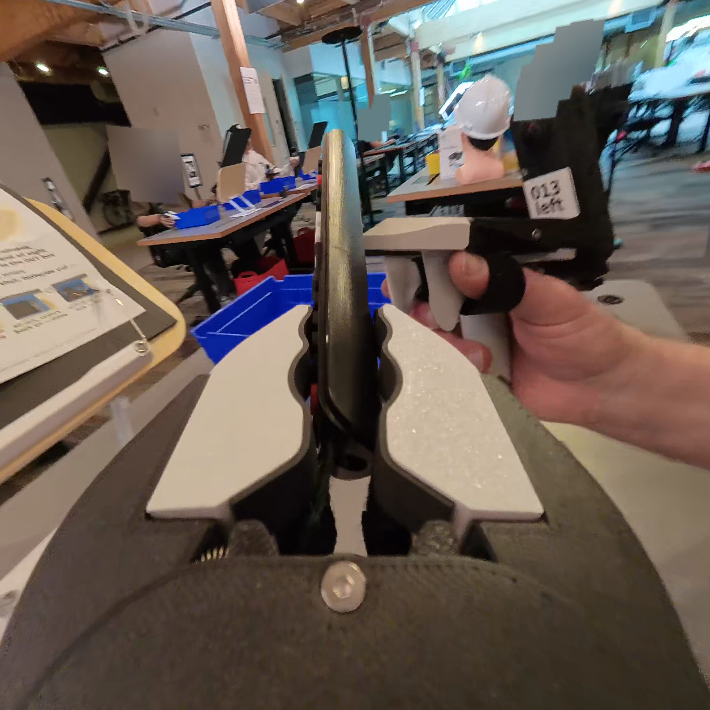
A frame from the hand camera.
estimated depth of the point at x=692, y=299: 76.2in
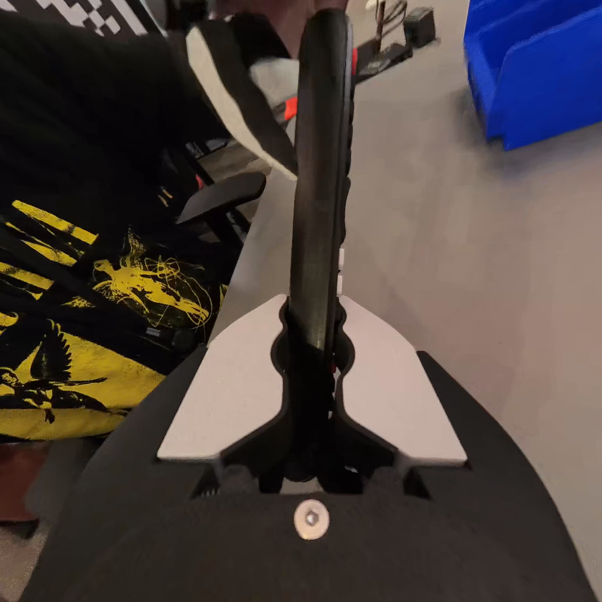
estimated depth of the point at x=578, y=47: 9.4in
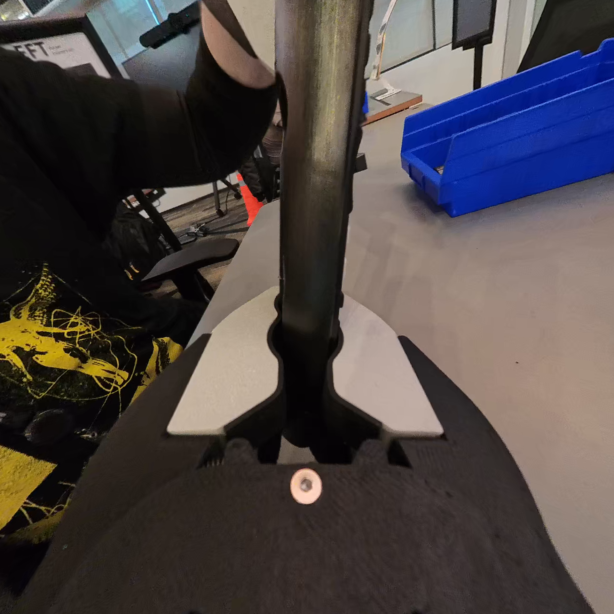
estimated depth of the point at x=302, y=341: 3.5in
